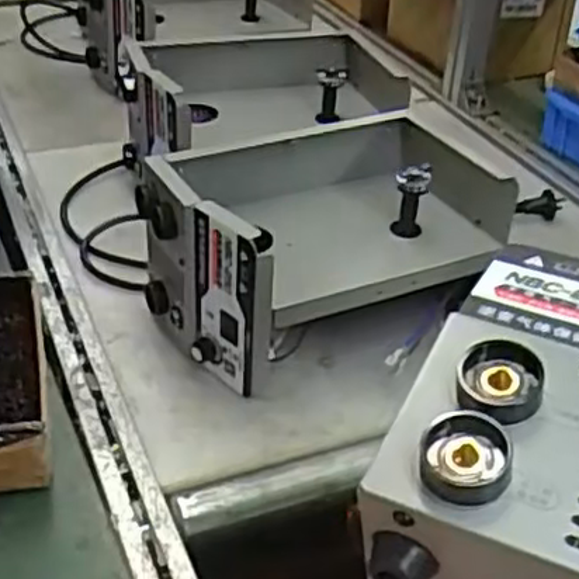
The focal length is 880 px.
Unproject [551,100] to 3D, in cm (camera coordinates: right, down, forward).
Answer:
(33.4, -24.1, 112.9)

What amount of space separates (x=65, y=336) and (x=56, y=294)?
70mm

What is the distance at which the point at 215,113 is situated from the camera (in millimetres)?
1004

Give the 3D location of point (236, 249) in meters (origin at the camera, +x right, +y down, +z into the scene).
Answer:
(-0.040, -0.031, 0.672)

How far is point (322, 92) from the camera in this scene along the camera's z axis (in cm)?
101.3

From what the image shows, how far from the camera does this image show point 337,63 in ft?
3.251

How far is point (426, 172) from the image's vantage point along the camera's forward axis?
769mm

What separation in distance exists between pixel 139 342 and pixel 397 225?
255 mm

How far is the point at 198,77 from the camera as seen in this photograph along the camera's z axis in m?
1.038

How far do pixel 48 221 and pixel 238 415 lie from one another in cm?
36.3

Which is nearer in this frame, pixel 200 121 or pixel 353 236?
pixel 353 236

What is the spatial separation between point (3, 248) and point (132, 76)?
22.6cm

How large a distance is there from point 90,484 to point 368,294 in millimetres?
270

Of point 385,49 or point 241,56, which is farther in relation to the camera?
point 385,49

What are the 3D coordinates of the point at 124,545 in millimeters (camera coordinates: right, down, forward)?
(-114, 177, 607)

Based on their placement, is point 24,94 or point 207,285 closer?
point 207,285

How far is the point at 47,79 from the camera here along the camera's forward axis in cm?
127.9

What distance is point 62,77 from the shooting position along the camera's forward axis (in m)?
1.287

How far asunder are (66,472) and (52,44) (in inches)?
35.30

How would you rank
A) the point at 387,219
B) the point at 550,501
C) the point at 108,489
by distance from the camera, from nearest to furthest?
the point at 550,501, the point at 108,489, the point at 387,219

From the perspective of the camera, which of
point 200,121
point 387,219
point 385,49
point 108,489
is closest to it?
point 108,489

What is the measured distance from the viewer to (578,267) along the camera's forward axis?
0.395 meters

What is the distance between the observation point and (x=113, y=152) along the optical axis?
104.7cm
